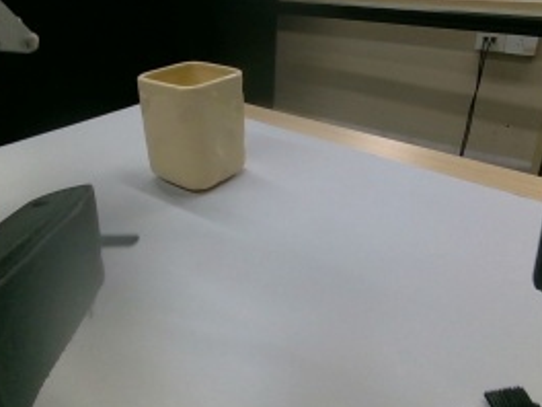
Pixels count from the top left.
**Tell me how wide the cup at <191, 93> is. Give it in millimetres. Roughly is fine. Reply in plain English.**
100 mm wide.

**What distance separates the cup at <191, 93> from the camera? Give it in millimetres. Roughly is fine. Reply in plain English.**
Close to 398 mm.

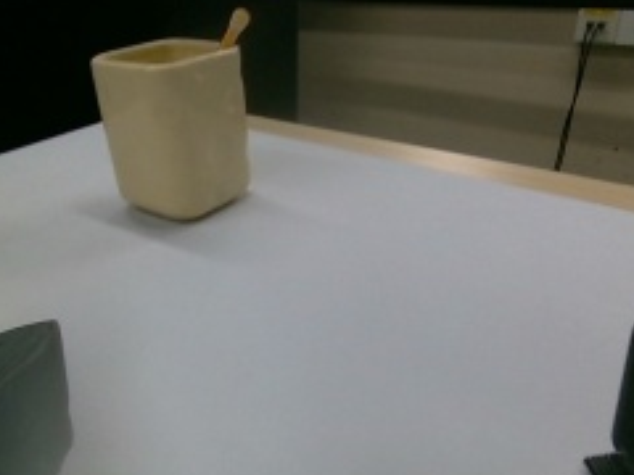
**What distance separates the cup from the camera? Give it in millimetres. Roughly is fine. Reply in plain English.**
Close to 360 mm.

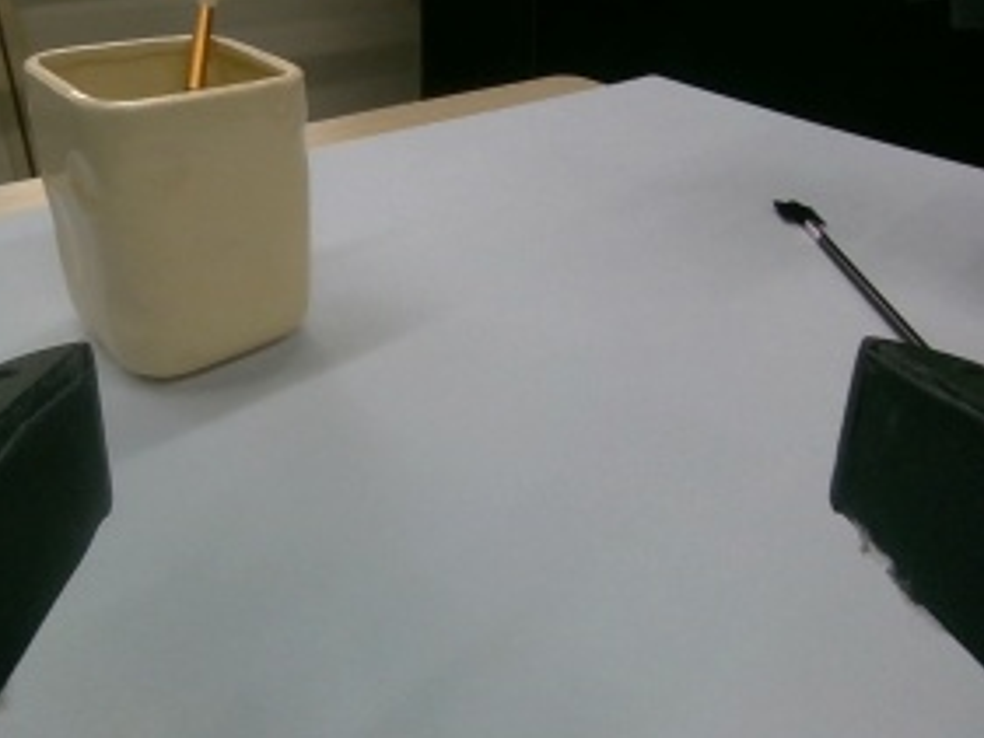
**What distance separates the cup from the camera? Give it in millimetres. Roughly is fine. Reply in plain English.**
Close to 246 mm.

